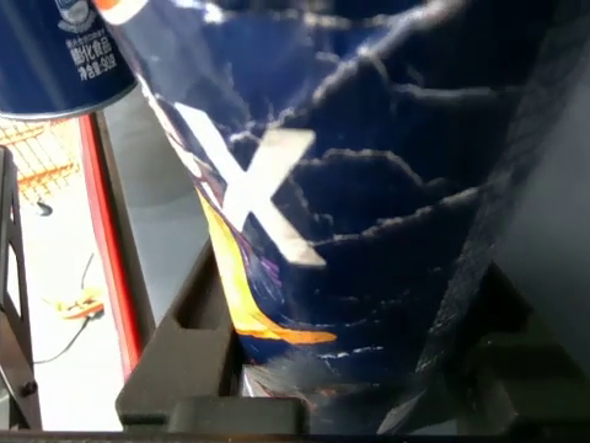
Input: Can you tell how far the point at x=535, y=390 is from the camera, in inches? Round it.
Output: 3
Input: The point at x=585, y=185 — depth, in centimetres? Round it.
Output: 21
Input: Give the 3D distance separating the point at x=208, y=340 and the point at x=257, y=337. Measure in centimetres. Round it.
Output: 1
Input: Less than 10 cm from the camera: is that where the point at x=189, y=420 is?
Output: yes
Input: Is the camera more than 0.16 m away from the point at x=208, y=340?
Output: no
